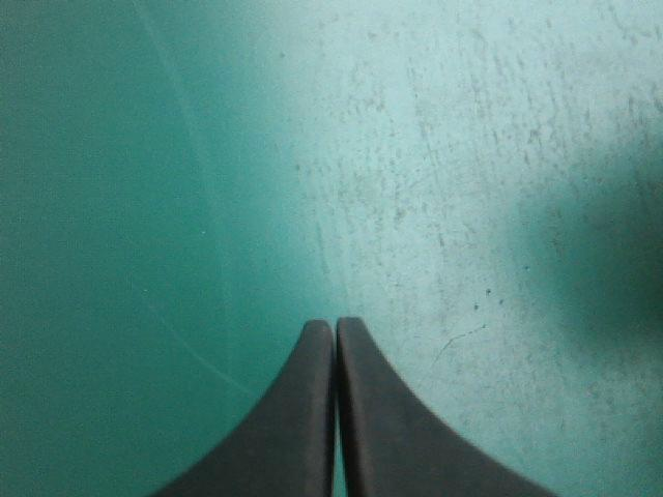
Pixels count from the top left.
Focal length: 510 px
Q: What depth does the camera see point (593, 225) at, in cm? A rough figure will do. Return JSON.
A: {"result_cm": 35}
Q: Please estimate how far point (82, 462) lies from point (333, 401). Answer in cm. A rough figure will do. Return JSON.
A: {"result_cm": 30}
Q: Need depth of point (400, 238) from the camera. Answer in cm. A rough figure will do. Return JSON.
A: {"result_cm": 35}
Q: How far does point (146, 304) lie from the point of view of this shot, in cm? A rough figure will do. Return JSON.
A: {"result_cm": 34}
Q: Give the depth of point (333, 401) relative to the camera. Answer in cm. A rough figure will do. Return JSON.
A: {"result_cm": 10}
